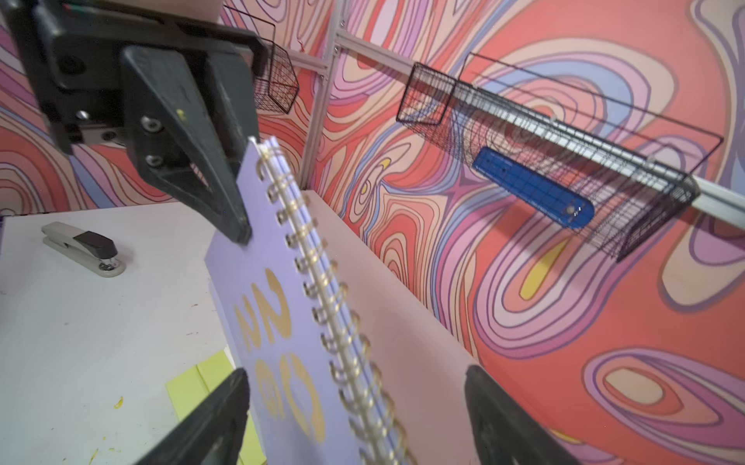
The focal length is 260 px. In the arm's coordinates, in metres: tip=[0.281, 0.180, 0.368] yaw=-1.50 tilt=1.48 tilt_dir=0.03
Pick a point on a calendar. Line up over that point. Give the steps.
Calendar: pixel (278, 322)
Going straight down, the gripper lands at: (361, 380)
Error right in the picture ≈ -0.034 m
Error up in the picture ≈ 0.031 m
Picture right, in the arm's axes = (cos(yaw), sin(yaw)) = (cos(-1.50), sin(-1.50)) = (0.071, -0.997)
Picture up, in the arm's axes = (-sin(yaw), cos(yaw)) = (0.997, 0.071)
Move = error right · picture right + error up · picture up = -0.034 · (0.071, -0.997) + 0.031 · (0.997, 0.071) = (0.028, 0.036) m
Goal = tip + move = (0.281, 0.180) + (0.028, 0.036) = (0.309, 0.216) m
Distance to move = √(0.028² + 0.036²) = 0.046 m
Lined up already (within 0.02 m)? 0.046 ≥ 0.02, so no
